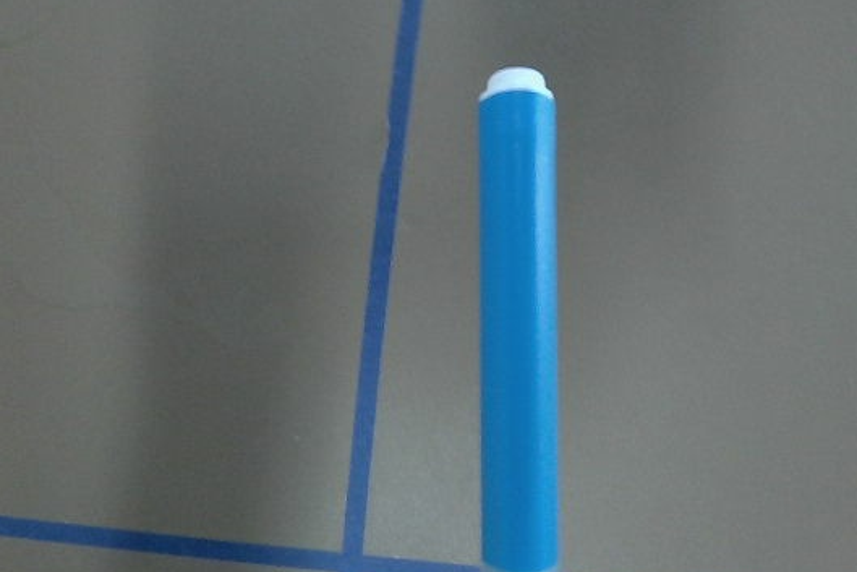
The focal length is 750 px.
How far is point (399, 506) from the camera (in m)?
0.366
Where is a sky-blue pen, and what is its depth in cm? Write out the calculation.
Position in the image: (515, 102)
Edges: (481, 368), (555, 368)
Apparent size = 555 - 481 = 74 px
True size ~ 1.4 cm
Depth = focal length * true size / apparent size = 750 * 1.4 / 74 = 14.2 cm
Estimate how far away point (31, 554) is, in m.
0.375
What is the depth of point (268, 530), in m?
0.369
